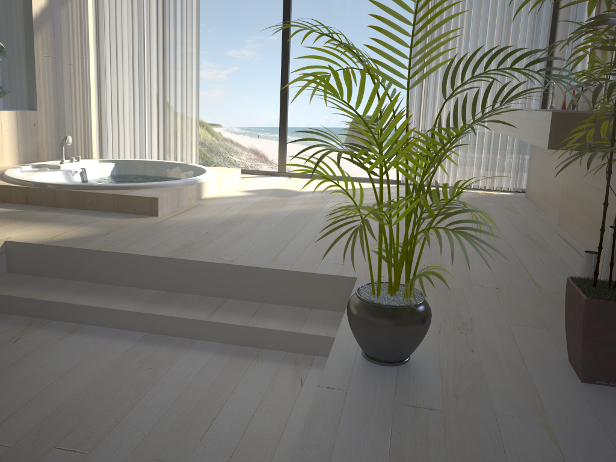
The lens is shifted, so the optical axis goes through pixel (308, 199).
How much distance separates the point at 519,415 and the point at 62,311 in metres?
1.98

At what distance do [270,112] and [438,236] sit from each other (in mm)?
14299

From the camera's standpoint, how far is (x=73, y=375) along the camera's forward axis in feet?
6.52

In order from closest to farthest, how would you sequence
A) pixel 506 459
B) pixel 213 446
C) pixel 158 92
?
pixel 506 459 → pixel 213 446 → pixel 158 92

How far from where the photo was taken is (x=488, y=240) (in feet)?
10.4

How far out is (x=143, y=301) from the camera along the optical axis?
2.47 meters

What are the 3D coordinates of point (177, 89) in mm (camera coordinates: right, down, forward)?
(-1334, -1118, 5456)

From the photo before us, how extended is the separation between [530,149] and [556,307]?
294cm

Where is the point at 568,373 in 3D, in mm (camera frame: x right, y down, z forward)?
(786, 527, 1606)

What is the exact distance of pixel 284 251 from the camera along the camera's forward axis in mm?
2773

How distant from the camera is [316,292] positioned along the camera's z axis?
8.05ft

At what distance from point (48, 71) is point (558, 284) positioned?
466 centimetres

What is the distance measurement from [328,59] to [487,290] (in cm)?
125

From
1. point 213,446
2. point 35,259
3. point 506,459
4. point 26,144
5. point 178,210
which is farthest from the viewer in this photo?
point 26,144

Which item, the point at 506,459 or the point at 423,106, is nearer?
the point at 506,459

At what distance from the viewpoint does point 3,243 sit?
2.75 metres

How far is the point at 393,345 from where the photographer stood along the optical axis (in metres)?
1.54

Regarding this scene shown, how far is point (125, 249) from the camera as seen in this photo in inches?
106

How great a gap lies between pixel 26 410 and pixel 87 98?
175 inches

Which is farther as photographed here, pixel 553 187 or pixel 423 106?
pixel 423 106

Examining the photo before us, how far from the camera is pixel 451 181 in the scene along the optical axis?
510 centimetres

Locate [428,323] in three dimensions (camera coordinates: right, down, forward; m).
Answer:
(0.36, 0.37, 1.57)
